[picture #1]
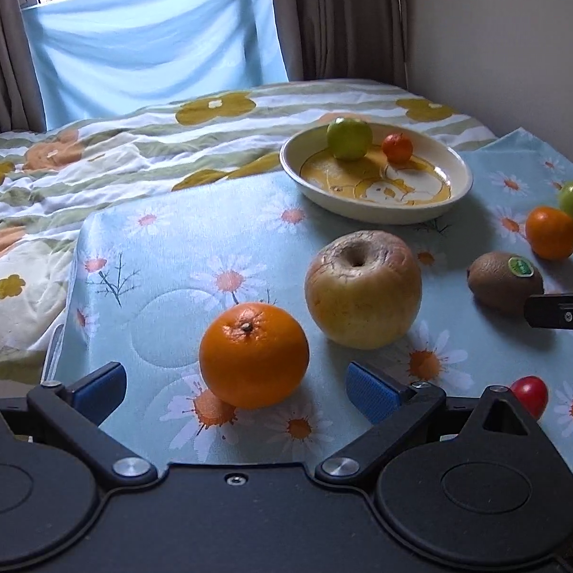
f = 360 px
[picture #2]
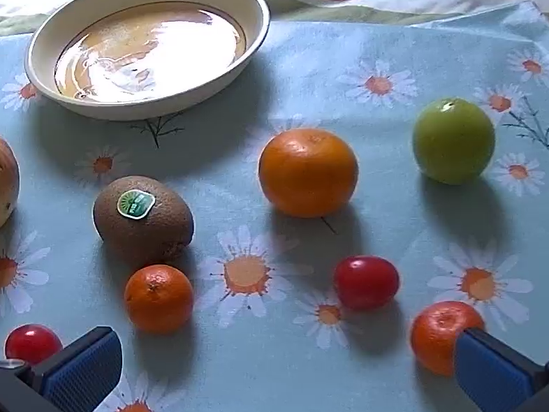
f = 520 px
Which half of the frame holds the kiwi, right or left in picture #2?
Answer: Left.
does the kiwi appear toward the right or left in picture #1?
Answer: Right.
